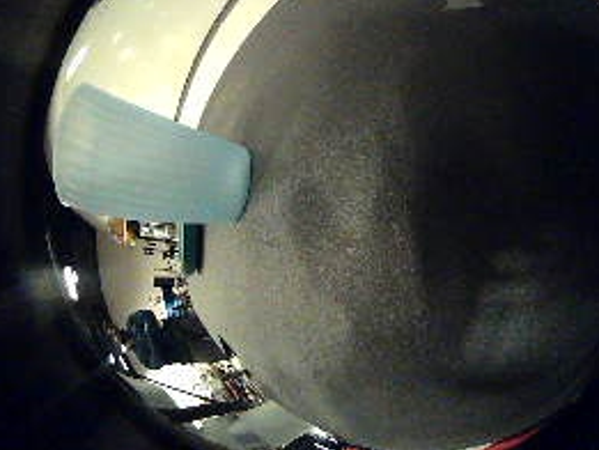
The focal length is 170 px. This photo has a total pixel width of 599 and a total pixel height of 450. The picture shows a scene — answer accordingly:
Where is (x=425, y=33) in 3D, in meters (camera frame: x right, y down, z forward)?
(0.055, -0.089, 0.036)

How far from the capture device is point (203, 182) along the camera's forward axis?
0.12 metres

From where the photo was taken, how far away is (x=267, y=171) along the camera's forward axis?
133mm

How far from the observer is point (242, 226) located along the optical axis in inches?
6.50

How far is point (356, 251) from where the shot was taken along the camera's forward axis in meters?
0.07

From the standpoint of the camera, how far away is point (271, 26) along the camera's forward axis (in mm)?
216

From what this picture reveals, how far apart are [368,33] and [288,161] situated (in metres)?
0.10

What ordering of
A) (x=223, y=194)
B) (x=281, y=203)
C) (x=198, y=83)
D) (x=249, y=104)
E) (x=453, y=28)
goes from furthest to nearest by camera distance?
(x=198, y=83) > (x=249, y=104) > (x=223, y=194) > (x=281, y=203) > (x=453, y=28)

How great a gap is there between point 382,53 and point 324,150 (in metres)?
0.06

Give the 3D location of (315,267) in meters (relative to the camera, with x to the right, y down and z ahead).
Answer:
(0.007, 0.022, 0.092)

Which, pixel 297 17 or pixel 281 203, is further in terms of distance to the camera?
pixel 297 17

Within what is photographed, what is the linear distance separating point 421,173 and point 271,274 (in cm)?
10.8

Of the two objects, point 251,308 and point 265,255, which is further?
point 251,308

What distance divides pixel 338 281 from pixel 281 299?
0.171 feet

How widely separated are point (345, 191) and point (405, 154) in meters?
0.03

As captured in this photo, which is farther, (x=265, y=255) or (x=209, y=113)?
(x=209, y=113)

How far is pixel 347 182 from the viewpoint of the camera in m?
0.08

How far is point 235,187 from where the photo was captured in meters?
0.14

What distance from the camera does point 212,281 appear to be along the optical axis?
267 mm

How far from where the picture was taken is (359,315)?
0.239 ft

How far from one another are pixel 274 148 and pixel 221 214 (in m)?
0.07

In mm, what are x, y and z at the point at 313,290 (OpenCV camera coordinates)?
(6, 34, 94)

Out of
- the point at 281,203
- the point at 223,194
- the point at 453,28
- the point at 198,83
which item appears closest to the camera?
the point at 453,28
